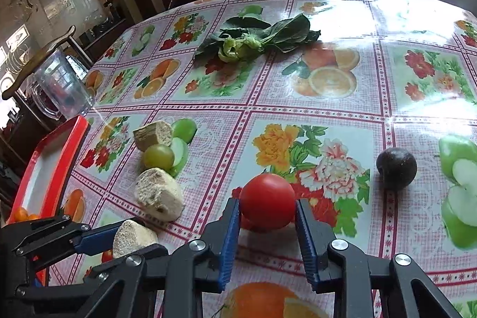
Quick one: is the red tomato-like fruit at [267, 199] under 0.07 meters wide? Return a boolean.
True
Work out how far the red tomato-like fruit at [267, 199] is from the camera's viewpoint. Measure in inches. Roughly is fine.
4
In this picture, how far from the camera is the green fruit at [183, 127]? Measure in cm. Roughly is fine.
21
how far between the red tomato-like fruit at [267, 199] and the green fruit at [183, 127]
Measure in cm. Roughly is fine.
14
